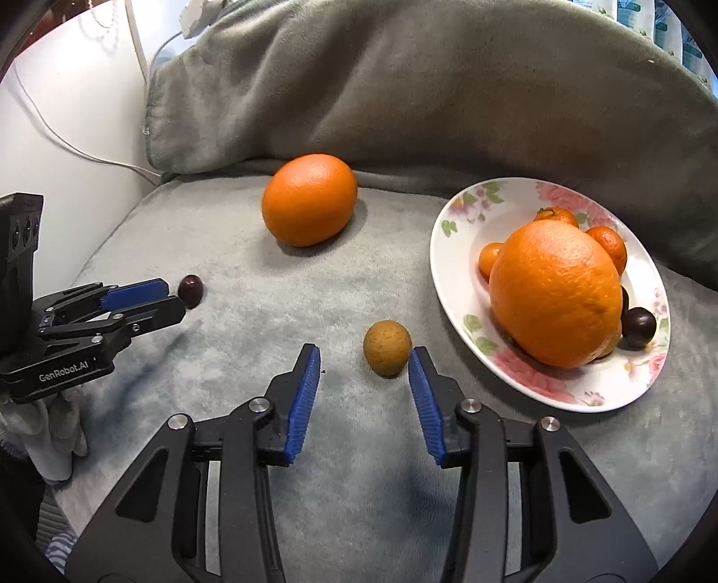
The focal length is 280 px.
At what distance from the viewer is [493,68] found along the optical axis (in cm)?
12.6

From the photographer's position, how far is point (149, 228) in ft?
0.87

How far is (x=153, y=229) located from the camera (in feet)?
0.86

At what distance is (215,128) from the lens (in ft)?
0.81

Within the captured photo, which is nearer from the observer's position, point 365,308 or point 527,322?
point 527,322

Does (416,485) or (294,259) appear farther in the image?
(294,259)

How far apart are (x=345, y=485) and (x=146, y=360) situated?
164 millimetres

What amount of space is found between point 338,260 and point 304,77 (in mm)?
161

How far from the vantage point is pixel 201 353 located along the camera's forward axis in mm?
155

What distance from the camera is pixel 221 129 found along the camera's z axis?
242 millimetres

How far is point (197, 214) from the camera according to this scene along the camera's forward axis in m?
0.26

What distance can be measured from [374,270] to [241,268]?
103 mm

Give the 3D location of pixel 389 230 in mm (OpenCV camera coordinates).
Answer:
(21, -39, 204)

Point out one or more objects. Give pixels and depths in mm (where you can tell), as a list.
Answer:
- dark cherry (638,326)
- small brown longan (387,348): 126 mm
- floral plate (462,287): 141 mm

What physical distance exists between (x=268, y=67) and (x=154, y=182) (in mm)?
311

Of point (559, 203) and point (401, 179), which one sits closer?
point (559, 203)

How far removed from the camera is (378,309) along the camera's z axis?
0.16m

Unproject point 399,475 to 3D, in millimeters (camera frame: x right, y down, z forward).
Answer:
(17, 87, 102)
